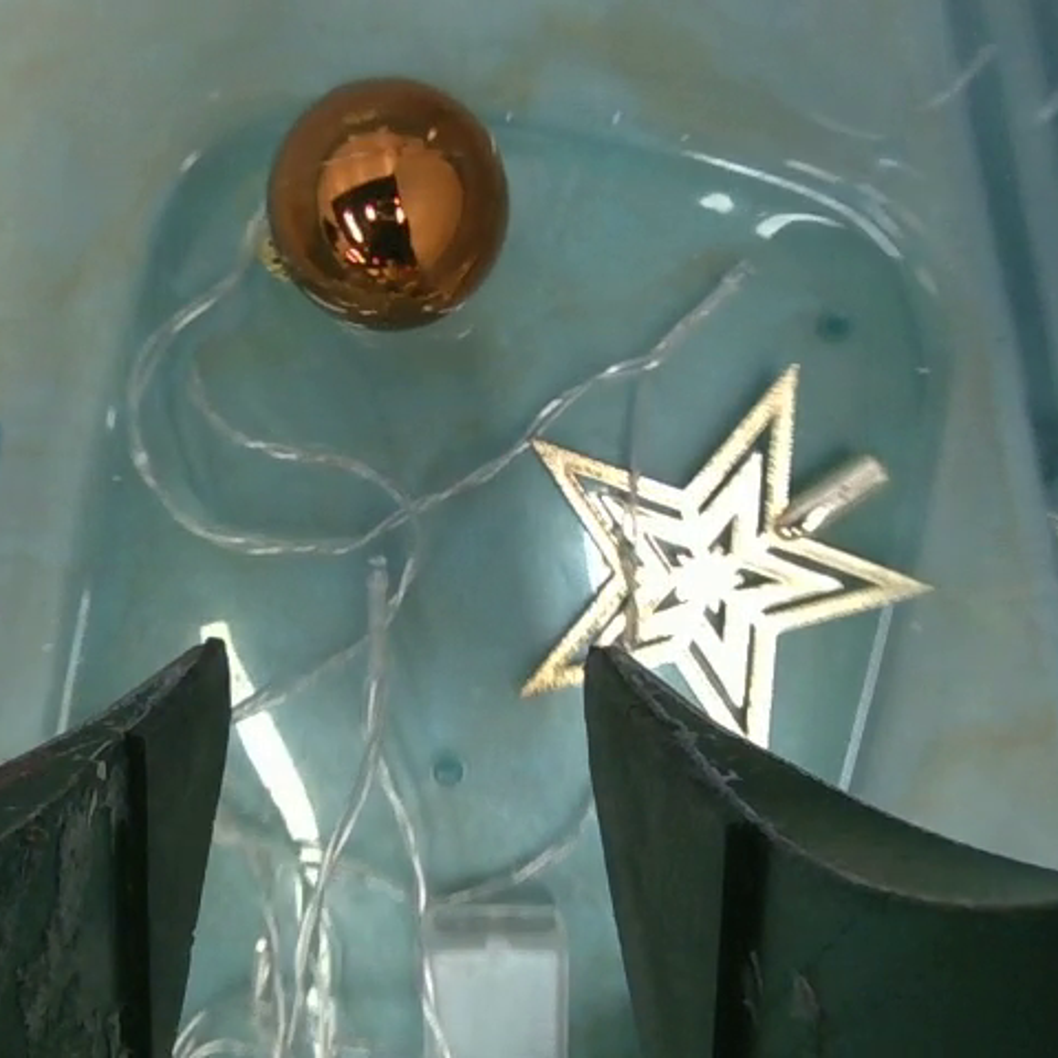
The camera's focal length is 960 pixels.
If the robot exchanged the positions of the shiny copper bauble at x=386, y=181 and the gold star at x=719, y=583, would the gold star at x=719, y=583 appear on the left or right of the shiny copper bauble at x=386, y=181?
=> left
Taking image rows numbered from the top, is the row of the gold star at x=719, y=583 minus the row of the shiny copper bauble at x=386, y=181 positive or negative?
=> positive
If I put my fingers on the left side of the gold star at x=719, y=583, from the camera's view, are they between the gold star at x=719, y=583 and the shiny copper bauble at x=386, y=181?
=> yes
